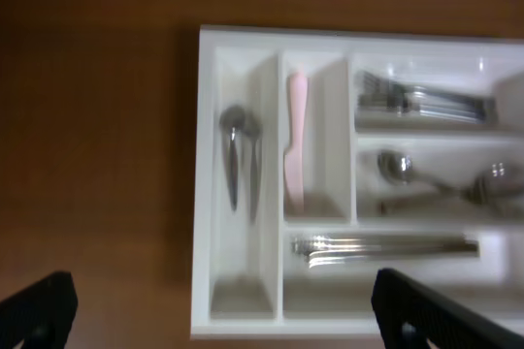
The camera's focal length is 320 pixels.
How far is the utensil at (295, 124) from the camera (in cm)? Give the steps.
Physical span ~ 17.1 cm
Edge pixels: (293, 206), (297, 73)
Apparent span = sqrt((297 - 293)**2 + (206 - 73)**2) = 133 px
Distance from the camera = focal length * physical span / apparent span = 320 * 17.1 / 133 = 41.1 cm
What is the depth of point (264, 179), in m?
0.384
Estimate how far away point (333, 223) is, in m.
0.346
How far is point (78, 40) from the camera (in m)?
0.404
